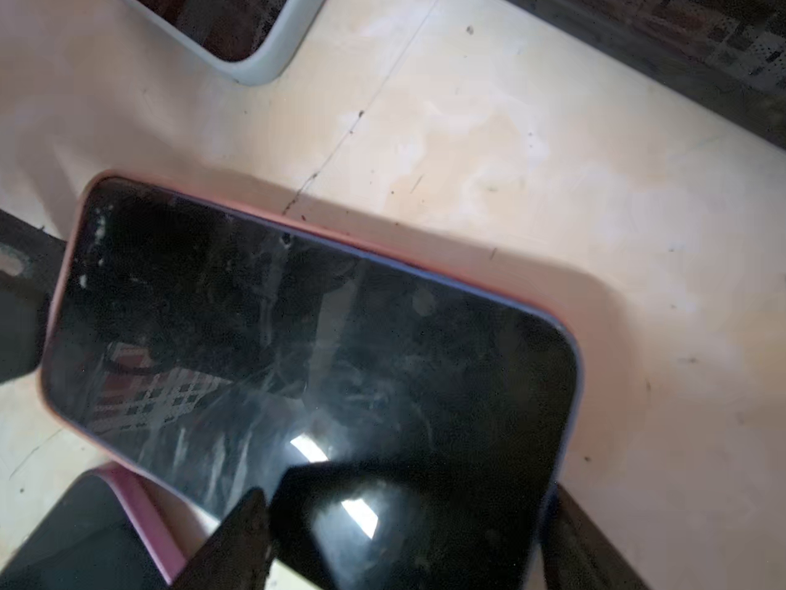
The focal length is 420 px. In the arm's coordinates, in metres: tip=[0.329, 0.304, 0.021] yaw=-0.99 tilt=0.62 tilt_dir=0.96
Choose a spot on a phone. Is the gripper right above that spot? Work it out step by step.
Phone: at (310, 379)
Where the gripper would land: (393, 516)
Error right in the picture ≈ -0.018 m
Error up in the picture ≈ 0.029 m
Picture right, in the arm's axes = (cos(yaw), sin(yaw)) = (cos(-0.99), sin(-0.99)) = (0.549, -0.836)
Picture up, in the arm's axes = (-sin(yaw), cos(yaw)) = (0.836, 0.549)
Move = error right * picture right + error up * picture up = -0.018 * (0.549, -0.836) + 0.029 * (0.836, 0.549) = (0.014, 0.031) m
Goal = tip + move = (0.329, 0.304) + (0.014, 0.031) = (0.343, 0.335) m
Distance to move = sqrt(0.014^2 + 0.031^2) = 0.034 m
Lined up (within 0.02 m)? 0.034 >= 0.02, so no
